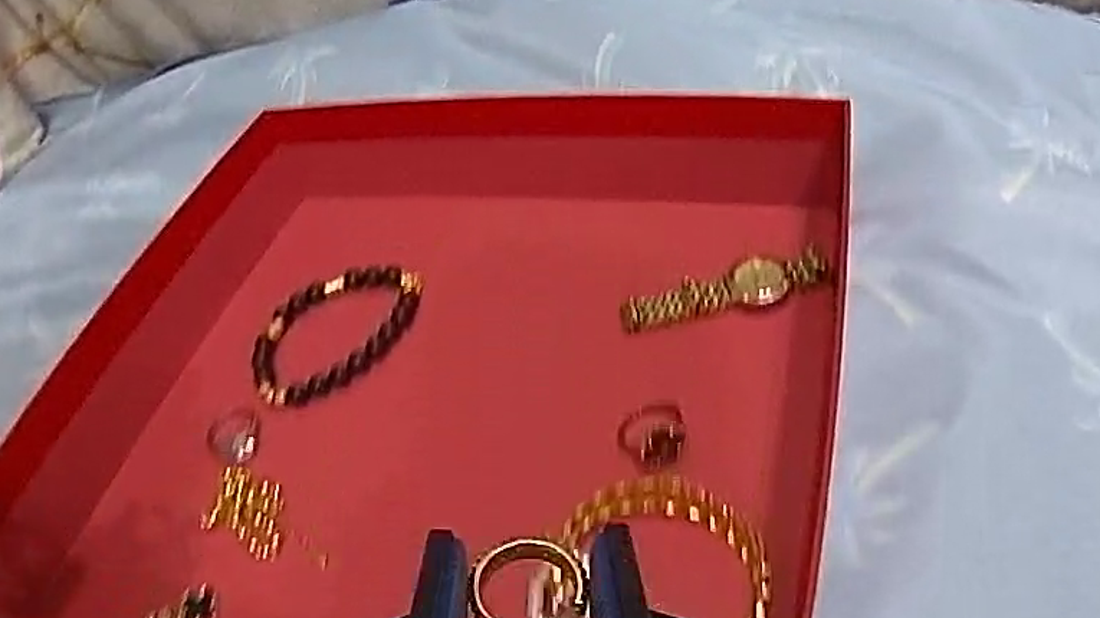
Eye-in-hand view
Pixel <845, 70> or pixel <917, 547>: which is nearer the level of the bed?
It's pixel <917, 547>.
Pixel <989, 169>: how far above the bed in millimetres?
It's 26 millimeters up.
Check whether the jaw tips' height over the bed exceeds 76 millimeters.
yes
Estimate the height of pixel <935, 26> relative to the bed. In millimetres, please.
It's 49 millimeters up.
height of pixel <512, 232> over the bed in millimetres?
It's 0 millimeters up.
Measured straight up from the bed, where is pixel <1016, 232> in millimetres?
Its height is 17 millimeters.
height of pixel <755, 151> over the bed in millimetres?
Its height is 31 millimeters.
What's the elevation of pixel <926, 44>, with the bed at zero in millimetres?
Its height is 45 millimeters.
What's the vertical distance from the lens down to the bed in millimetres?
It's 211 millimeters up.
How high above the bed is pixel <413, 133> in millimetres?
It's 35 millimeters up.
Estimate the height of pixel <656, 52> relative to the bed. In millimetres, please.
Its height is 41 millimeters.
